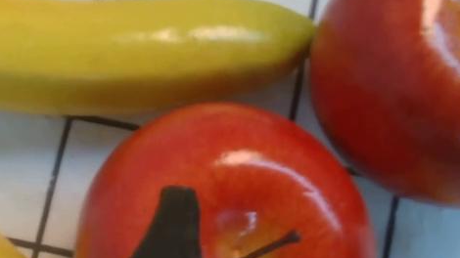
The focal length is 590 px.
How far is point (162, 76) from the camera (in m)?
0.188
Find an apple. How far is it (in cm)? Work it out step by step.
Pixel: (288, 247)
Opposite edges: (89, 190), (374, 247)
Size in pixels = sqrt((374 - 89)**2 + (247 - 190)**2) = 291 px
Physical size ~ 7.5 cm
Depth = focal length * physical size / size in pixels = 590 * 7.5 / 291 = 15.2 cm
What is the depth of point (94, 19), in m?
0.188
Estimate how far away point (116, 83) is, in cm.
18.9
